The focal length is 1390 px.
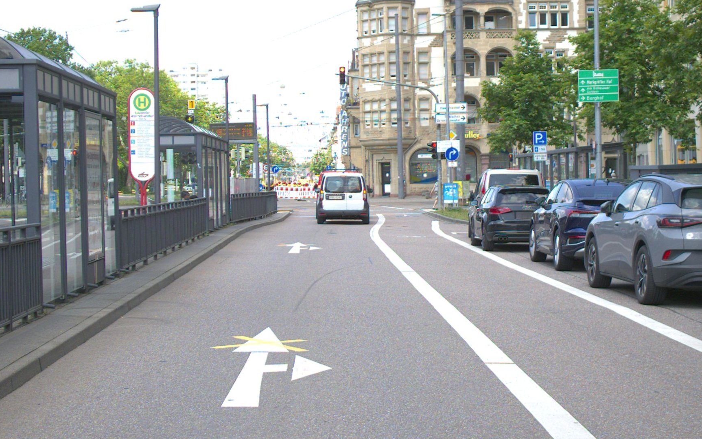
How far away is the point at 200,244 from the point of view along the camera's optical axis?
29182 millimetres

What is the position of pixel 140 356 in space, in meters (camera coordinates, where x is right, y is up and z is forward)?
(-1.82, -1.18, 12.07)

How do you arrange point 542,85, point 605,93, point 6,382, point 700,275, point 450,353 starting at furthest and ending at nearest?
point 542,85 > point 605,93 > point 700,275 > point 450,353 > point 6,382

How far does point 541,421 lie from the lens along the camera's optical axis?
347 inches

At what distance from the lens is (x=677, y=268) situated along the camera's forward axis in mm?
16391

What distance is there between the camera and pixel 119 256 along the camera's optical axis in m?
18.3

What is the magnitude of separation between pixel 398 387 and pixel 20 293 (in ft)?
13.5

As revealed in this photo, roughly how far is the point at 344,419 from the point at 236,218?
31.8 metres

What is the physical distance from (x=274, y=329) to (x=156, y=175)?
42.7ft

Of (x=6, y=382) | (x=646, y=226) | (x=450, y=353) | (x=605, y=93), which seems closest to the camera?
(x=6, y=382)

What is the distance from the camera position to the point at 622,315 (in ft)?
51.3

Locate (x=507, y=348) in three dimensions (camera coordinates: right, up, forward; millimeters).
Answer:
(1415, -1159, 12657)

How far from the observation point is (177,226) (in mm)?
25385

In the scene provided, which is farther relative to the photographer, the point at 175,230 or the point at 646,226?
the point at 175,230

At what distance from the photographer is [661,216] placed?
1677cm

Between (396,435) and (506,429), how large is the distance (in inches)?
28.3

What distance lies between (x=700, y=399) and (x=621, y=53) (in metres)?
31.5

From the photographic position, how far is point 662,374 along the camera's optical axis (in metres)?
11.0

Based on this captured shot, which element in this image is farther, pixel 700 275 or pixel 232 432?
pixel 700 275

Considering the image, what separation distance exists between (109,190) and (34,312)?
4.85m

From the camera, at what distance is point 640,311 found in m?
16.1

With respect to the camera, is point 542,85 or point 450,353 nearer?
point 450,353

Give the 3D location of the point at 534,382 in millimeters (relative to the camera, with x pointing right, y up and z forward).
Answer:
(1390, -1227, 10580)
